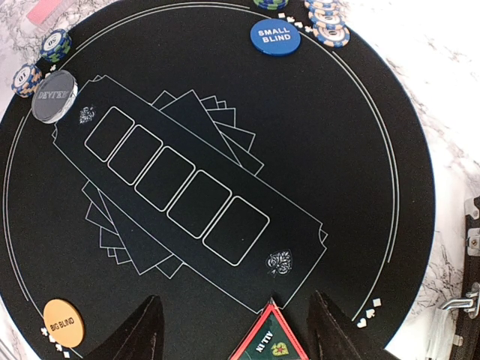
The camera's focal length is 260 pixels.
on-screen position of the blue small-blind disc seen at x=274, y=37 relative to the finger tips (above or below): above
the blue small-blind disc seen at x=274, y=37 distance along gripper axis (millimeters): 199
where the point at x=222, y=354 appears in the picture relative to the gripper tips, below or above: below
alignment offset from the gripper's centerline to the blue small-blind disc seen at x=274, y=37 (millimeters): right: 39, up: 113
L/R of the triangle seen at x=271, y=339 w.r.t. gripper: right
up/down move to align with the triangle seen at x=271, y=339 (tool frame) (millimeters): down: 99
